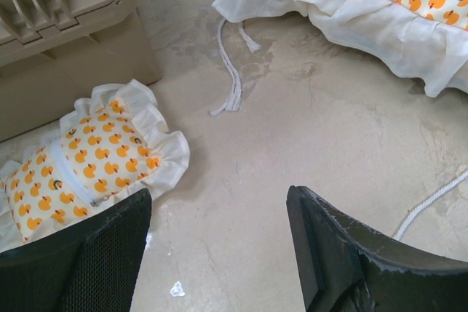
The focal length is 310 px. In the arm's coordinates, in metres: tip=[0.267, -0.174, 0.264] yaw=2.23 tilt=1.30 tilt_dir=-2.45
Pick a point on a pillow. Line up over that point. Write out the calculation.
Pillow: pixel (110, 155)
Spot straight below the gripper: (256, 253)
Offset right in the picture ≈ -0.167 m
Offset up in the picture ≈ 0.106 m
Picture right, in the arm's axes = (cos(yaw), sin(yaw)) = (cos(2.23), sin(2.23)) = (-0.612, 0.790)
Picture up, in the arm's axes = (-sin(yaw), cos(yaw)) = (-0.790, -0.612)
Move = offset right × picture right + offset up × picture up = -0.167 × (-0.612, 0.790) + 0.106 × (-0.790, -0.612) = (0.018, -0.197) m
New position = tip + move = (0.267, -0.174) + (0.018, -0.197) = (0.285, -0.371) m
Length of the move = √(0.018² + (-0.197)²) = 0.198 m
Lined up before the move (within 0.02 m)? 0.198 ≥ 0.02, so no
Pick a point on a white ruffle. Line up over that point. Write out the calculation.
White ruffle: pixel (428, 50)
Spot straight below the gripper: (256, 253)
Offset right in the picture ≈ 0.211 m
Offset up in the picture ≈ 0.209 m
Picture right, in the arm's axes = (cos(yaw), sin(yaw)) = (cos(2.23), sin(2.23)) = (-0.612, 0.790)
Picture up, in the arm's axes = (-sin(yaw), cos(yaw)) = (-0.790, -0.612)
Move = offset right × picture right + offset up × picture up = 0.211 × (-0.612, 0.790) + 0.209 × (-0.790, -0.612) = (-0.294, 0.039) m
New position = tip + move = (0.267, -0.174) + (-0.294, 0.039) = (-0.027, -0.135) m
Length of the move = √((-0.294)² + 0.039²) = 0.297 m
Lined up before the move (within 0.02 m)? 0.297 ≥ 0.02, so no
